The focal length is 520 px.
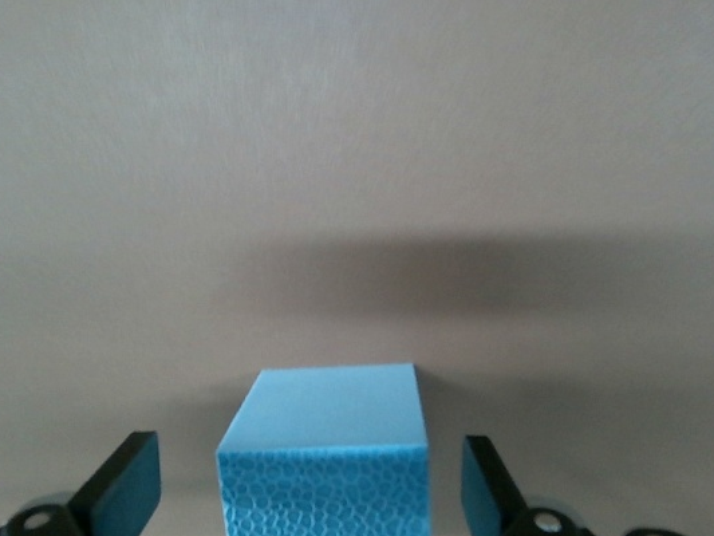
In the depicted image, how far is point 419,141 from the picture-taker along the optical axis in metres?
0.19

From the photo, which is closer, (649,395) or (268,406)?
(268,406)

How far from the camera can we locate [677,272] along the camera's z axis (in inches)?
7.56

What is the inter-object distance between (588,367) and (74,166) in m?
0.21

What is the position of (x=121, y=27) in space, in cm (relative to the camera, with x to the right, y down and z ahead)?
(-8.5, -8.6, 18.2)

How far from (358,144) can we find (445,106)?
0.03 m

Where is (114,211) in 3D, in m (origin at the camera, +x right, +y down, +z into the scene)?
(-0.092, -0.022, 0.194)

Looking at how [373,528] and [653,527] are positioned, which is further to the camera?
[653,527]

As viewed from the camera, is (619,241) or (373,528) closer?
(373,528)

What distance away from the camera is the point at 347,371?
19.7 centimetres

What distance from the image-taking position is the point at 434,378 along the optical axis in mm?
202

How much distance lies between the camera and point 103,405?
8.20 inches

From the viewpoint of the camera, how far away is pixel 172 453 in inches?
8.30

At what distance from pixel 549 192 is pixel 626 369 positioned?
0.07 metres

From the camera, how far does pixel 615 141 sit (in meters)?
0.18

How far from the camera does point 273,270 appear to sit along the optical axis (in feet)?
0.64

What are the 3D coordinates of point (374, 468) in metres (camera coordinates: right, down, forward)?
(0.005, 0.054, 0.140)

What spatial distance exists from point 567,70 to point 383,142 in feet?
0.23

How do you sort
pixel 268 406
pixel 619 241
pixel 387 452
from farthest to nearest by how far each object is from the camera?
pixel 619 241 > pixel 268 406 > pixel 387 452

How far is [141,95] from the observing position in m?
0.19

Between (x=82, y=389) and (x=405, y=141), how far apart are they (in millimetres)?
161

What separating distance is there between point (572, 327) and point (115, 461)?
0.523ft

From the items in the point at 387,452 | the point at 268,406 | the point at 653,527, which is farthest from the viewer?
the point at 653,527
